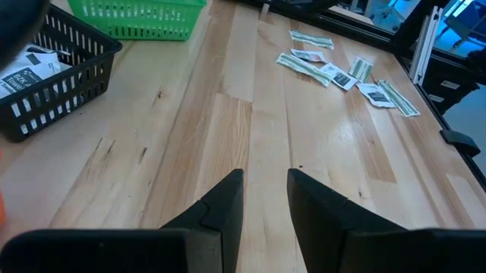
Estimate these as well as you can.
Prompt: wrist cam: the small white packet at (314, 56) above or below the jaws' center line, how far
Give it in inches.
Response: up: 1.8

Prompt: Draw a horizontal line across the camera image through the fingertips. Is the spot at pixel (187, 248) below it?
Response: yes

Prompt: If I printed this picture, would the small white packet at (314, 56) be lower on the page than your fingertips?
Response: no

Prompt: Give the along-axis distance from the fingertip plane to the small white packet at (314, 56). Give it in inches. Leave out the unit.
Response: 14.0

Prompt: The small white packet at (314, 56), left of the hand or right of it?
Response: right

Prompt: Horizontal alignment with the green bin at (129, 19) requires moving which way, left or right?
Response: left

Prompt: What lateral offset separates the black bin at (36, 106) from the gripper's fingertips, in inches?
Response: left: 6.3

